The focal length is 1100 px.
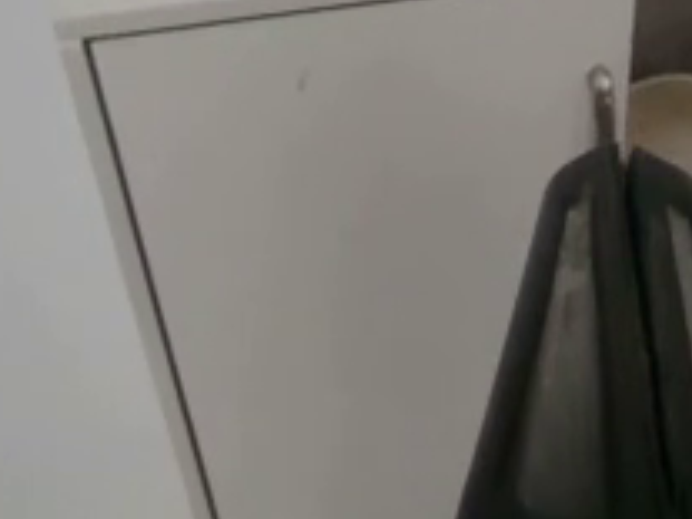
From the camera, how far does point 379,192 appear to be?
0.57 metres

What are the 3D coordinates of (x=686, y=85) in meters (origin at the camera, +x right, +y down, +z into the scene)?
(0.236, -0.121, 0.733)

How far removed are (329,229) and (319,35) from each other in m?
0.11

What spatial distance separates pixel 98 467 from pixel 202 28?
695 millimetres

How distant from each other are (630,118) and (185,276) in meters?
0.33

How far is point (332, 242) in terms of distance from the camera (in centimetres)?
58.7

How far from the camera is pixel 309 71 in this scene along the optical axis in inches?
20.56

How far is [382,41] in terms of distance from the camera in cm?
52.0

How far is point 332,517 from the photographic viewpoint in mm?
728

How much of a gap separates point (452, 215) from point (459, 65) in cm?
9.2

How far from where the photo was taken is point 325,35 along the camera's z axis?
20.15 inches

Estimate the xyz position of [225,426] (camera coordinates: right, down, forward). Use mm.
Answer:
(-66, 95, 651)

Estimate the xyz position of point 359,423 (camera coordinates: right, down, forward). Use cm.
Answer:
(1.0, 9.9, 67.9)

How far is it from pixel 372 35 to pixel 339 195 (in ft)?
0.29

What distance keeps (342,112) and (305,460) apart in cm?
24.5

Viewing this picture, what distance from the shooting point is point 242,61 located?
511 mm

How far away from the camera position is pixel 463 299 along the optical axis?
635mm

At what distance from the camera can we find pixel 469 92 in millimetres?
548
